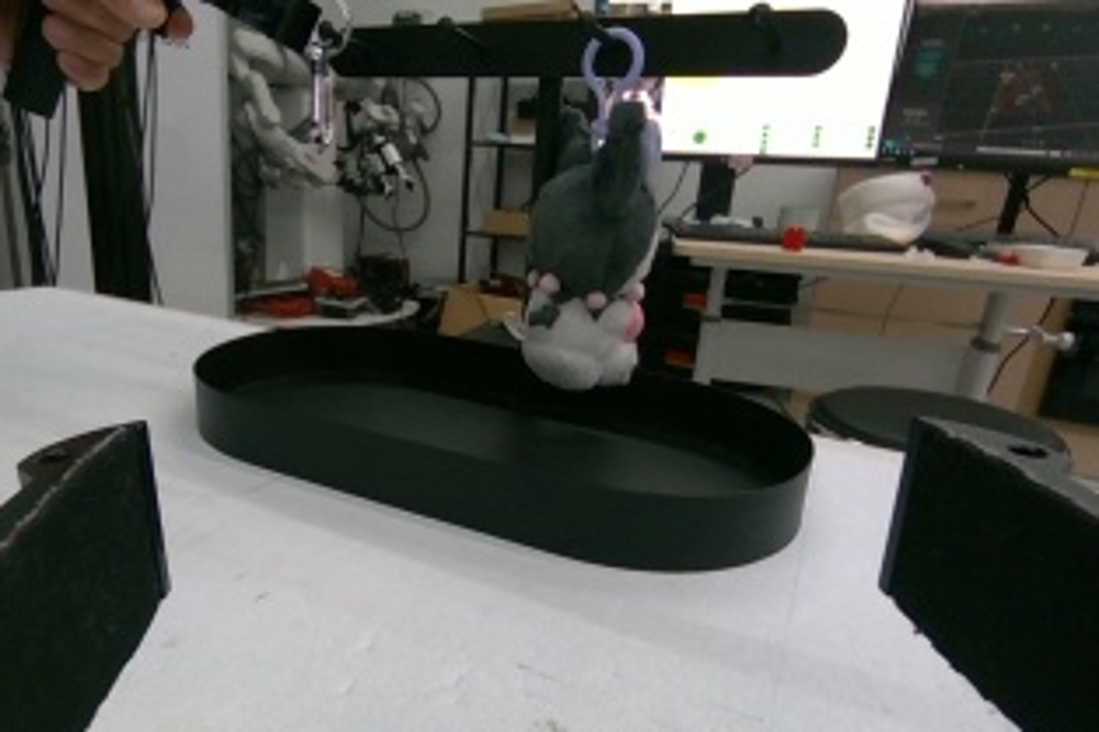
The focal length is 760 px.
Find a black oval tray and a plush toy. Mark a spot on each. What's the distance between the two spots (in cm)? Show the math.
Black oval tray: at (397, 411), depth ≈ 40.8 cm
Plush toy: at (593, 218), depth ≈ 33.0 cm
Offset across the image ≈ 12.2 cm
Depth offset = 40.8 - 33.0 = 7.8 cm
Total distance = √(offset across the image² + depth offset²) = √(12.2² + 7.8²) = 14.5 cm
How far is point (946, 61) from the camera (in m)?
1.49
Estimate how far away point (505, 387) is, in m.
0.43
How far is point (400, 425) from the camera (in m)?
0.39
